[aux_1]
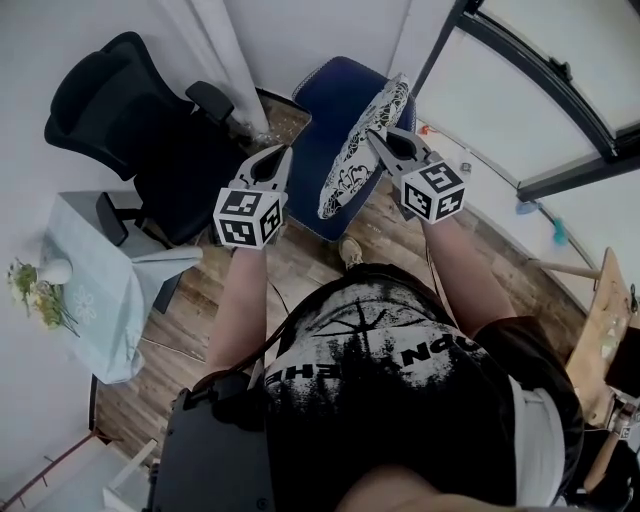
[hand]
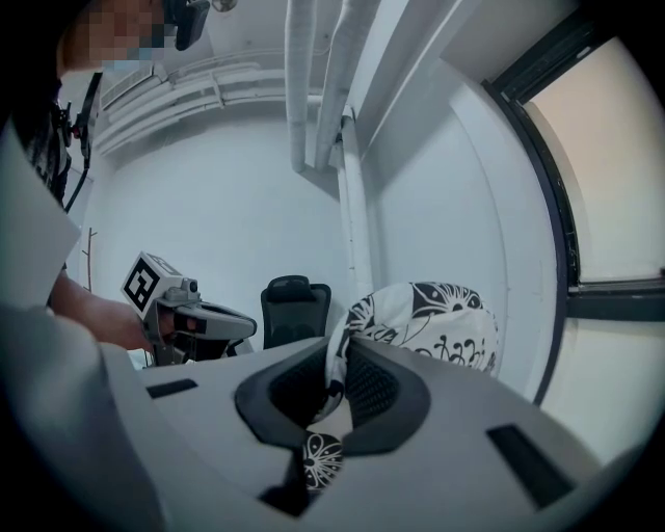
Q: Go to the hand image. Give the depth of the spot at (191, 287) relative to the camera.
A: Approximately 0.181 meters
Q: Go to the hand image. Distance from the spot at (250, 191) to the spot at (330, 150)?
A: Approximately 0.766 meters
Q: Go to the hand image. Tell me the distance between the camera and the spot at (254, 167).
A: Approximately 1.218 meters
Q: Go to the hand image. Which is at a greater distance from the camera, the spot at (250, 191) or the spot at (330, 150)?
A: The spot at (250, 191)
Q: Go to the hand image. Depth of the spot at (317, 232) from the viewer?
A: Approximately 1.290 meters
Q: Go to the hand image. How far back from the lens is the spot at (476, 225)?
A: Approximately 0.359 meters
